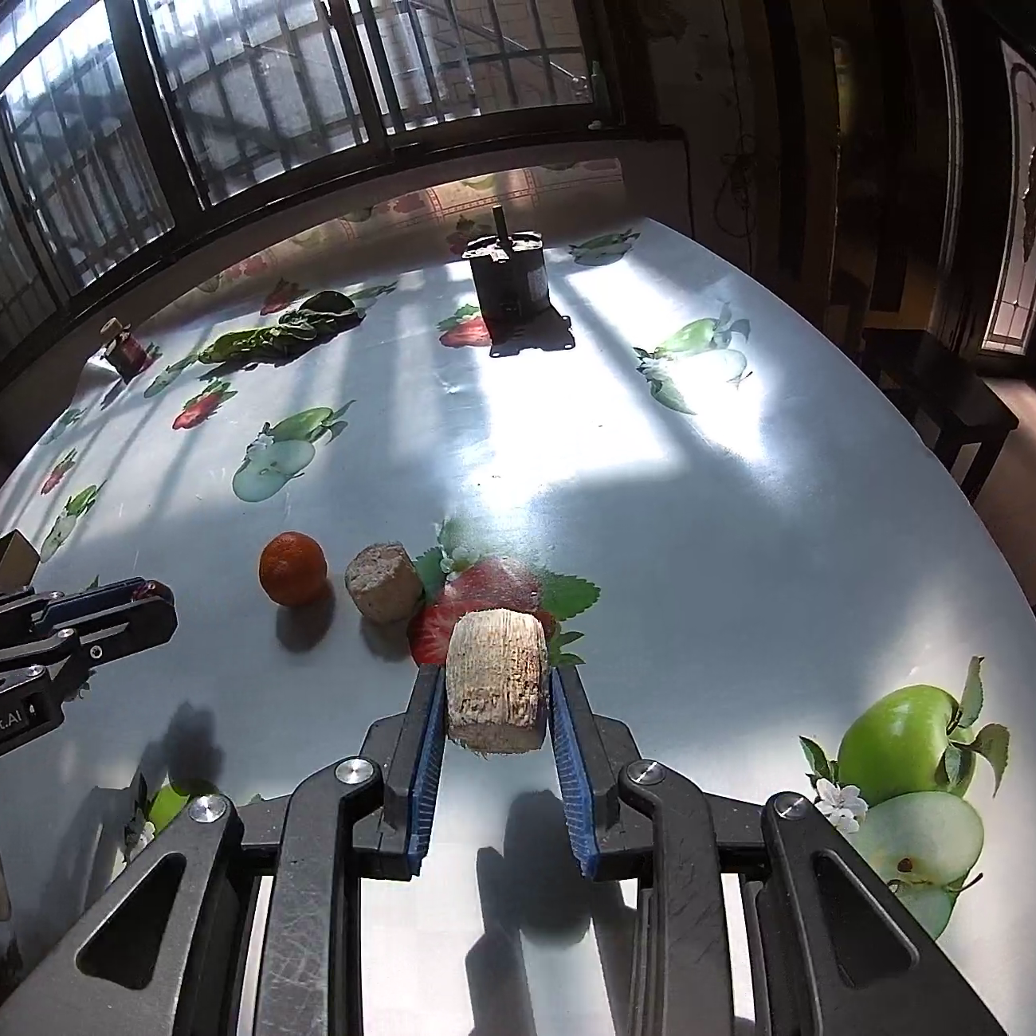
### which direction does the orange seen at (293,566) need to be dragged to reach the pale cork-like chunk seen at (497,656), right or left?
Right.

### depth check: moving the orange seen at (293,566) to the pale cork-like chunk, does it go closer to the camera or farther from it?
Closer.

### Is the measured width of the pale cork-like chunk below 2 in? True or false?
True.

